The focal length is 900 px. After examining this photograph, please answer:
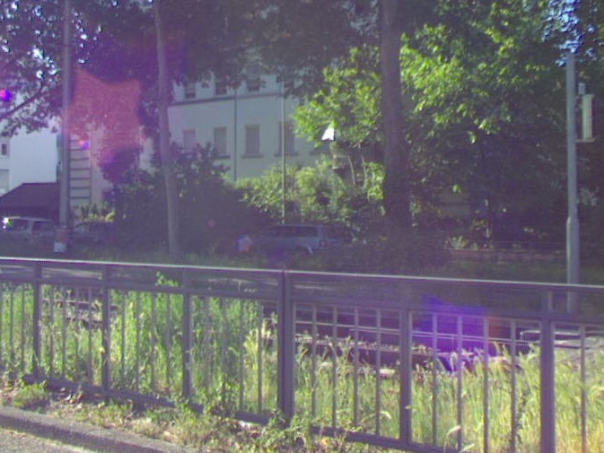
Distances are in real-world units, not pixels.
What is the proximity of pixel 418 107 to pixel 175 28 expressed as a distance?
17.1 meters

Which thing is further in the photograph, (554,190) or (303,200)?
(303,200)

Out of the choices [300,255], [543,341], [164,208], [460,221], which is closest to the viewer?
[543,341]

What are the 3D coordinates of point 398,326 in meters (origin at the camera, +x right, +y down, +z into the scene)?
(1.31, 1.36, 13.11)

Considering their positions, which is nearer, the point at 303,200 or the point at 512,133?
the point at 512,133

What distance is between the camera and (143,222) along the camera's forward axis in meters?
29.2

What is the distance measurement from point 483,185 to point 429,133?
334 cm

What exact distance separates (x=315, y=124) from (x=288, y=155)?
4.40 metres

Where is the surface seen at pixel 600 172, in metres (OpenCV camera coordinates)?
(12.23, -2.24, 39.60)

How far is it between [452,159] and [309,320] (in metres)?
28.5

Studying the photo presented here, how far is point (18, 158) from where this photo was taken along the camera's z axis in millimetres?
71807

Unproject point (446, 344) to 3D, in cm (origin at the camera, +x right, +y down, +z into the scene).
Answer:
(168, 136, 1111)

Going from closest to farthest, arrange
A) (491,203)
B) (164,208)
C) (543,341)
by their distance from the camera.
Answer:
(543,341) → (164,208) → (491,203)

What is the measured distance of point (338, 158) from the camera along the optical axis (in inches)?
1836

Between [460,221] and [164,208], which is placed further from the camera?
[460,221]

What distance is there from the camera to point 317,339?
11838mm

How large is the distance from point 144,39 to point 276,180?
50.2 ft

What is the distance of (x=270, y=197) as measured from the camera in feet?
146

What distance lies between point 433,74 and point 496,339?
27063 mm

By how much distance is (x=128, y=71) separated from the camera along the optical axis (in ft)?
113

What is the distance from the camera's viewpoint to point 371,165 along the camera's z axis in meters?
41.3

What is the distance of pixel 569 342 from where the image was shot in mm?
11263

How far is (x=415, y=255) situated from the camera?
22.5m
